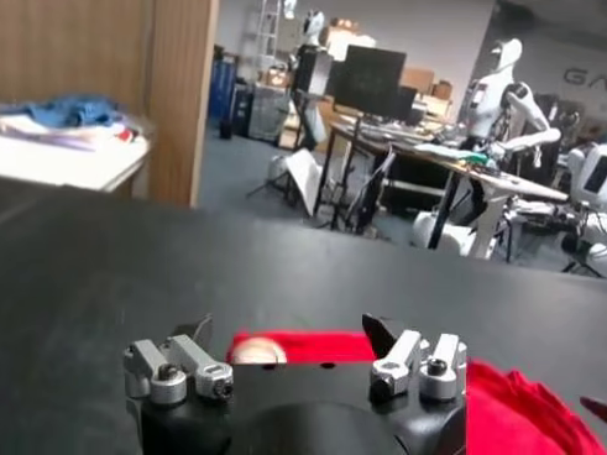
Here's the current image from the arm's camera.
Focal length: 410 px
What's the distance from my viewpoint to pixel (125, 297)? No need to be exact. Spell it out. Thirty-six centimetres.
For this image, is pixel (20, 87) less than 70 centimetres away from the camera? No.
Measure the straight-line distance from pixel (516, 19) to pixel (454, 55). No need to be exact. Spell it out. One hundred centimetres.
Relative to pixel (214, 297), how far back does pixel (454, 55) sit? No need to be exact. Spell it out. Six hundred fifty-one centimetres.
